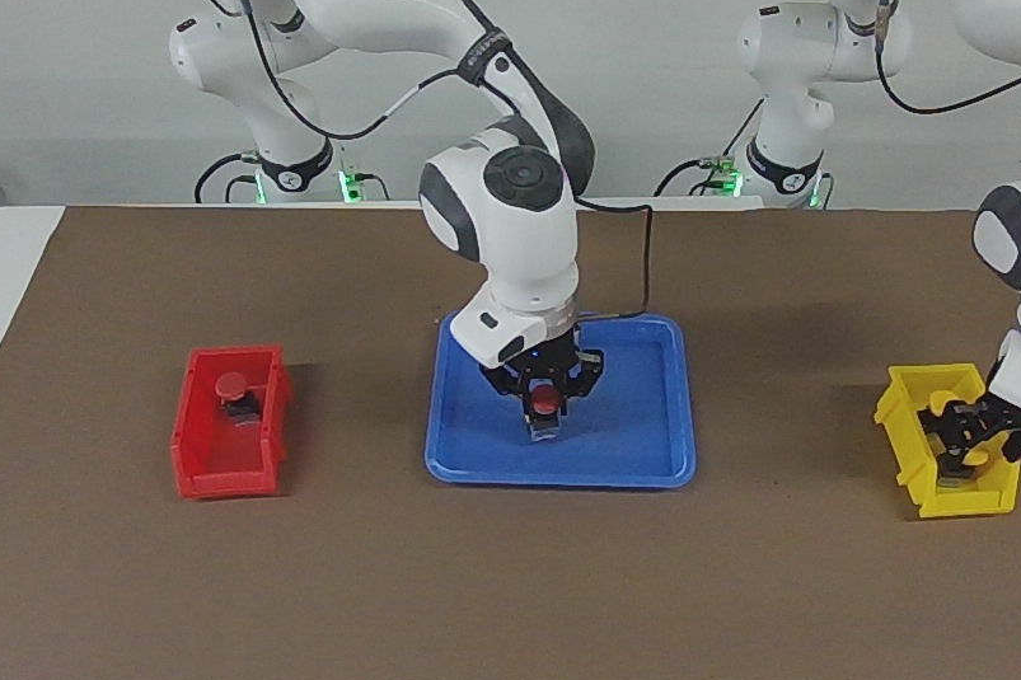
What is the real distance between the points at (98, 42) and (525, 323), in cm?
144.8
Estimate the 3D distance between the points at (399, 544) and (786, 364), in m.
0.570
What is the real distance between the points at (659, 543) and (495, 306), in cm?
37.0
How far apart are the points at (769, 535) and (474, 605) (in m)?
0.360
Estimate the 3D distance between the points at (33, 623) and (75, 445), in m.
0.225
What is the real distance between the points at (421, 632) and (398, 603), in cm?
4.3
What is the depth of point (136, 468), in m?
0.968
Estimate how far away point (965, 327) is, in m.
1.118
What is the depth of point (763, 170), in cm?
131.6
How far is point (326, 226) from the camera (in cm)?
121.2
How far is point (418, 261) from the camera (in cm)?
117.6
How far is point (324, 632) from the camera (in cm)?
85.9
